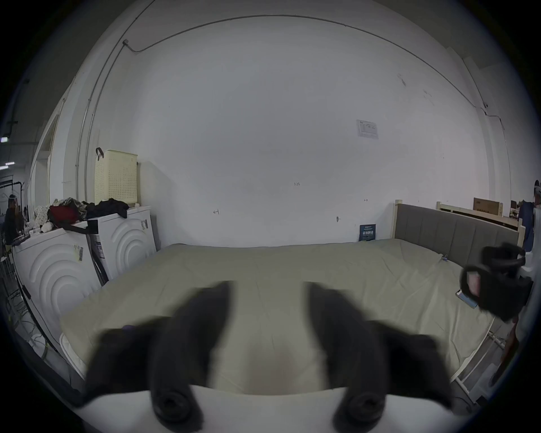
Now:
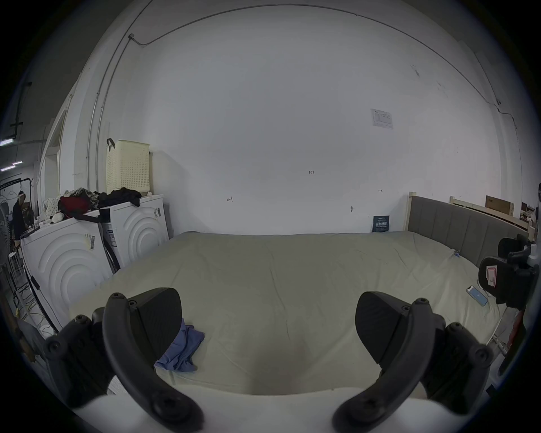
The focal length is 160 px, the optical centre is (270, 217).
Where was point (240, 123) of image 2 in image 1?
[227, 135]
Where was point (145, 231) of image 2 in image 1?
[132, 243]
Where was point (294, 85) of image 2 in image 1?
[280, 97]
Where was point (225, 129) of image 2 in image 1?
[212, 141]
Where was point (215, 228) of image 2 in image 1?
[202, 240]
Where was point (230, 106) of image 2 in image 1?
[218, 118]
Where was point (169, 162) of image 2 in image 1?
[157, 174]
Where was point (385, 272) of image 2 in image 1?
[371, 281]
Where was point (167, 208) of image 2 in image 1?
[154, 220]
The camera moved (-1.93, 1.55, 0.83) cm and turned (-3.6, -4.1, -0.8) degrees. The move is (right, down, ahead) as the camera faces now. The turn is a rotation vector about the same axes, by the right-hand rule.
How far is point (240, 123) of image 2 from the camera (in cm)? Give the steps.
In image 1: (227, 135)
Lens distortion: too large to triangulate
Depth by eye ≈ 109.6 cm
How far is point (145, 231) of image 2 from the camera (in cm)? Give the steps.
In image 1: (132, 243)
Lens distortion: too large to triangulate
Depth by eye ≈ 93.1 cm
